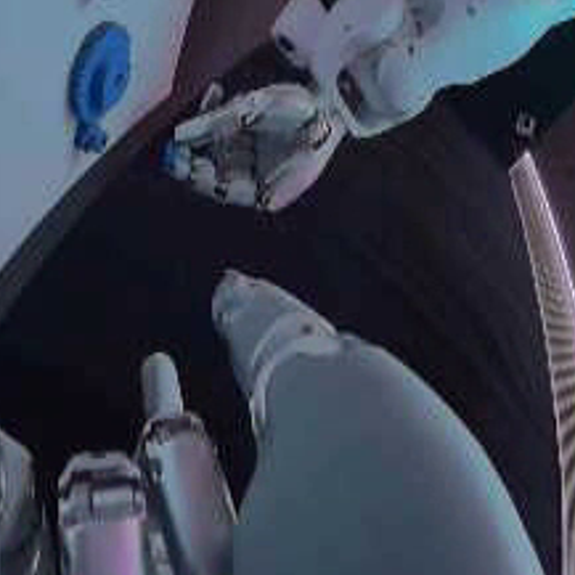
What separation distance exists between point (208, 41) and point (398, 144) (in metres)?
1.31

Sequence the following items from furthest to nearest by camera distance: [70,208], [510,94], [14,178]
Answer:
1. [510,94]
2. [70,208]
3. [14,178]

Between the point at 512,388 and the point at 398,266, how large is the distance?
0.62 meters

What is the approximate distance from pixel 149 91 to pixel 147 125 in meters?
0.06

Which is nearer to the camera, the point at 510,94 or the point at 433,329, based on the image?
the point at 433,329

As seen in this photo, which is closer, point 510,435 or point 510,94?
point 510,435

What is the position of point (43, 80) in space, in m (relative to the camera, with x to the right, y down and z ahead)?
(-0.146, -0.115, 0.189)

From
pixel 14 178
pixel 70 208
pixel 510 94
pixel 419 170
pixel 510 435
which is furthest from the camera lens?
pixel 510 94

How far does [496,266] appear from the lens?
1584 millimetres

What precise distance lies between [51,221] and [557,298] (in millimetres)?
2119

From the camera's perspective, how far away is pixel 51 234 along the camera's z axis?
0.29 m

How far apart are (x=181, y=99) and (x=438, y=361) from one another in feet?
3.04

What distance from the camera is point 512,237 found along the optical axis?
189.6 cm

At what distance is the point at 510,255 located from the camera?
68.67 inches

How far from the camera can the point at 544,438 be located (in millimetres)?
1215

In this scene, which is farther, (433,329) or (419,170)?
(419,170)

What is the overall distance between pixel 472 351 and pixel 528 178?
176.7cm

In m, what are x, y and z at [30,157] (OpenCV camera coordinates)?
(-0.171, -0.083, 0.209)

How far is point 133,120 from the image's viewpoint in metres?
0.34

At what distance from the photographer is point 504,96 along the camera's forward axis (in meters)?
2.36

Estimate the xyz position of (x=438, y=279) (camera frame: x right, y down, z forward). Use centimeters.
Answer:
(53.9, -4.3, 124.6)

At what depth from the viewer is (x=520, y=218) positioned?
85.63 inches

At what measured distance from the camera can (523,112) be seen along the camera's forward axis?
7.695 feet
